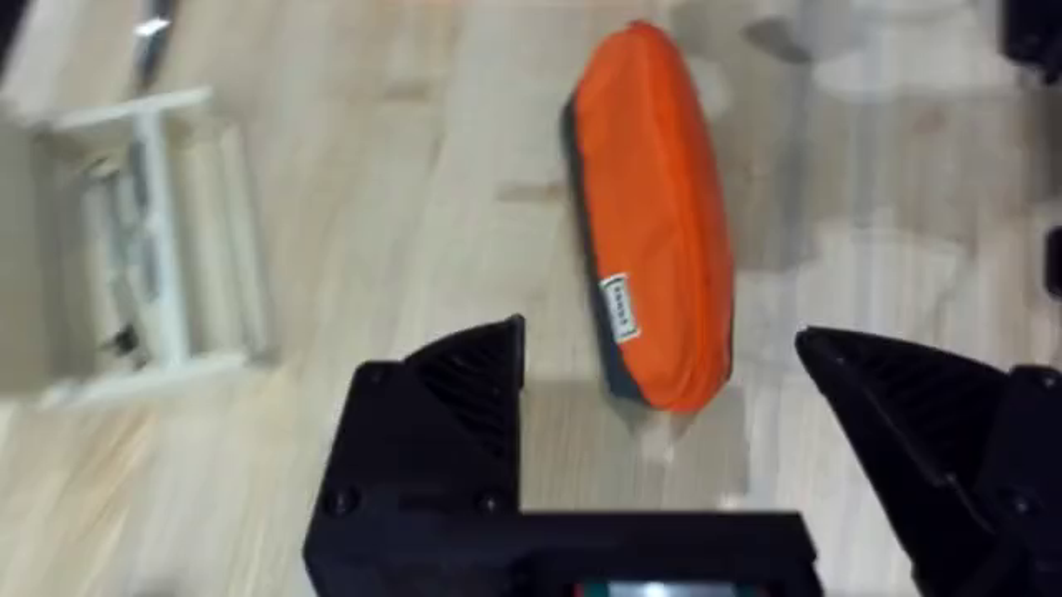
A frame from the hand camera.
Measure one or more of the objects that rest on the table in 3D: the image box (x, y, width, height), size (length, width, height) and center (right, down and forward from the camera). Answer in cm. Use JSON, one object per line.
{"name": "orange pencil case", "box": [561, 22, 172, 389], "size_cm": [21.7, 6.7, 10.0], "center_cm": [6.7, -4.5, 35.5]}

